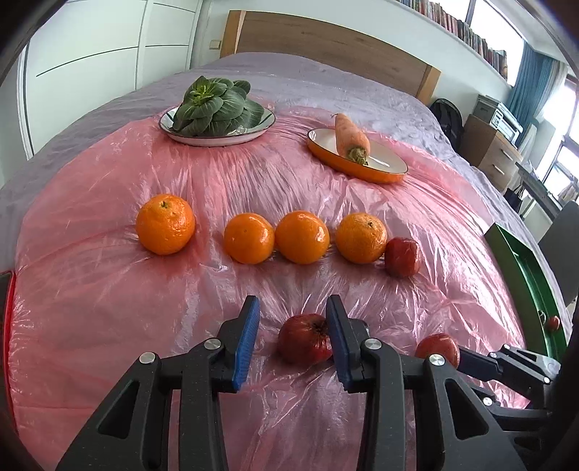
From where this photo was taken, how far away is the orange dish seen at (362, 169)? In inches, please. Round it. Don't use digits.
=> Eleven inches.
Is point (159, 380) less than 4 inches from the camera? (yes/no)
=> Yes.
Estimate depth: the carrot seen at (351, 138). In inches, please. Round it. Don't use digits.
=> Eleven inches.
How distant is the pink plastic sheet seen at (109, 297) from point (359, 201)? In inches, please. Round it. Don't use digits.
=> Nine inches.
